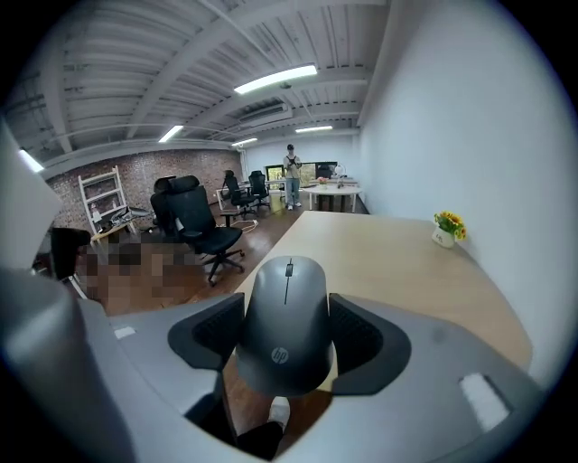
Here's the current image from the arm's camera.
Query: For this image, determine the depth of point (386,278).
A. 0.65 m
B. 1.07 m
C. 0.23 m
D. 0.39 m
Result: D.
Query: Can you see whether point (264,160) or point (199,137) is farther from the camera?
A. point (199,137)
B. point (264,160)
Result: B.
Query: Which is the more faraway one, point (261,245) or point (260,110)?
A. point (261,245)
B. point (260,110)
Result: B.
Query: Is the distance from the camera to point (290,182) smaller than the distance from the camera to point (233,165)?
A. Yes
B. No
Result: A.
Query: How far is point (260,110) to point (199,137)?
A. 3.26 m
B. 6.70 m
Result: A.
